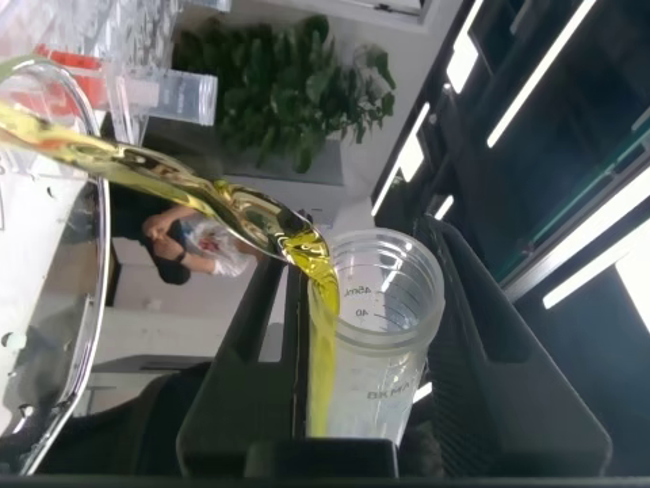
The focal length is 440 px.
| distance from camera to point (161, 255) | 6.9 ft. |
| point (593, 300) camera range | 11.2 ft. |
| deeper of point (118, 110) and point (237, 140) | Point (237, 140). |
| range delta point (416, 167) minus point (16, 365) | 17.4 ft. |
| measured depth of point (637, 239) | 8.8 ft. |
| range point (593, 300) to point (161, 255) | 10.5 ft. |
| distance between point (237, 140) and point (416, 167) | 10.2 ft. |
